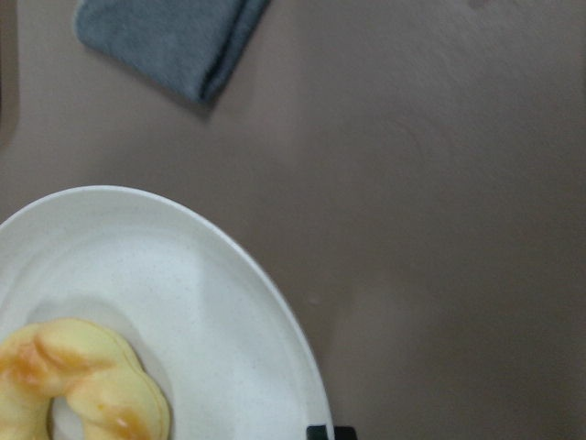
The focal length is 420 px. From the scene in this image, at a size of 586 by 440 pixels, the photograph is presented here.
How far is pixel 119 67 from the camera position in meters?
0.30

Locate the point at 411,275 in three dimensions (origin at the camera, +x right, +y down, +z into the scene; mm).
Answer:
(64, 31, 232)

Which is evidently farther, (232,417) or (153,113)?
(153,113)

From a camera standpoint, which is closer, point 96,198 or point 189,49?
point 96,198

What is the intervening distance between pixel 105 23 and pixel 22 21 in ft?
0.31

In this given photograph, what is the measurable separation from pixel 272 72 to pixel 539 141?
0.15m

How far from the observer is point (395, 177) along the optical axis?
23.5 cm

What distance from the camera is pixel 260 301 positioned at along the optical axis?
168mm

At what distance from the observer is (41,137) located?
1.057 feet

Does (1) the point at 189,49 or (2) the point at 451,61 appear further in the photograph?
(1) the point at 189,49

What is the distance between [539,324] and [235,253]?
0.16m

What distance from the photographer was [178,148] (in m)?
0.28

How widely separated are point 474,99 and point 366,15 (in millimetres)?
78

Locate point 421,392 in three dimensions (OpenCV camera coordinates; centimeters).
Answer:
(6.9, 9.4, 22.8)

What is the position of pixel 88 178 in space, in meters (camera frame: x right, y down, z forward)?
(-0.149, -0.029, 0.306)

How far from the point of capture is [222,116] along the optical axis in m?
0.27

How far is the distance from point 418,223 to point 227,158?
12.4cm

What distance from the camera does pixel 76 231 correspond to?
0.19 meters

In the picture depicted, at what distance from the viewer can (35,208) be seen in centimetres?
18.3

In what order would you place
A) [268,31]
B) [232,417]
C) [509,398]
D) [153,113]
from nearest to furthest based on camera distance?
[232,417]
[509,398]
[268,31]
[153,113]

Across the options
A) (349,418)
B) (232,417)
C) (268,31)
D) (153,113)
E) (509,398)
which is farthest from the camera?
(153,113)

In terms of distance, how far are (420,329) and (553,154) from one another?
112 millimetres

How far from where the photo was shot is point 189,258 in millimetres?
177
